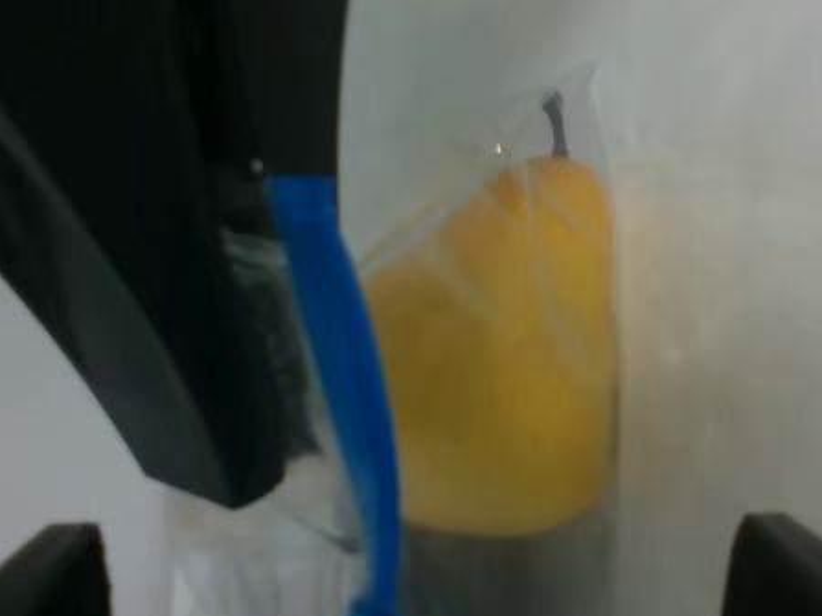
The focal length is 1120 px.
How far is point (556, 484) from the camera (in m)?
0.241
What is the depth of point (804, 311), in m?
0.229
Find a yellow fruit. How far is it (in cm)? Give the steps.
Pixel: (493, 319)
Edges: (487, 188), (497, 534)
Apparent span = √((497 − 487)² + (534 − 188)²) = 346 px
Real span ≈ 7.6 cm
Depth = focal length × real span ÷ apparent span = 1120 × 7.6 ÷ 346 = 24.6 cm
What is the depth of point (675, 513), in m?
0.254
